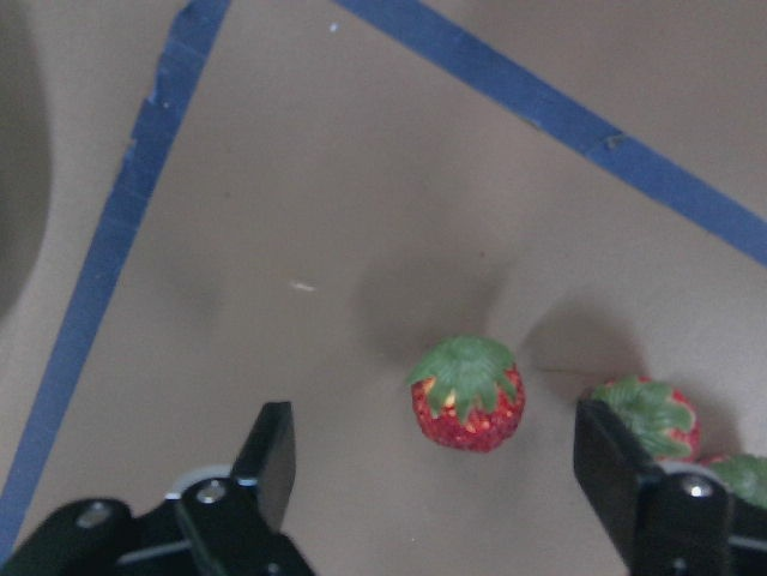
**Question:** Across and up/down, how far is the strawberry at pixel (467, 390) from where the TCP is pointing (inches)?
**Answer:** 0.3 inches right, then 0.6 inches up

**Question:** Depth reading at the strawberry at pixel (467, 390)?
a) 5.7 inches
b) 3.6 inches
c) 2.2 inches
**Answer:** a

